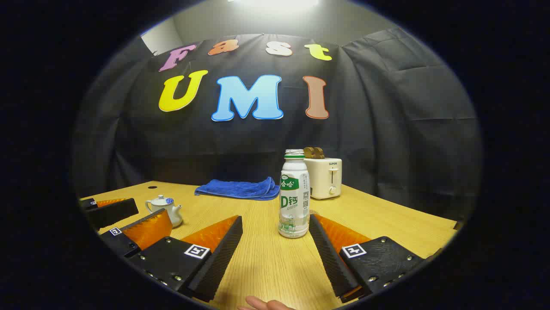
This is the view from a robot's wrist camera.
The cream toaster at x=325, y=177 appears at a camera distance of 18.2 inches.
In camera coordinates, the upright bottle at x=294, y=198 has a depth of 9.3 inches.
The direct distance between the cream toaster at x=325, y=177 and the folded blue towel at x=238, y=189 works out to 13.4 inches.
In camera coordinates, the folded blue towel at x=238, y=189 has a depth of 20.6 inches.
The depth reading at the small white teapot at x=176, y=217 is 9.2 inches.
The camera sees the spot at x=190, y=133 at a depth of 23.7 inches.
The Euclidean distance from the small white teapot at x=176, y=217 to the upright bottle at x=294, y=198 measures 11.1 inches.
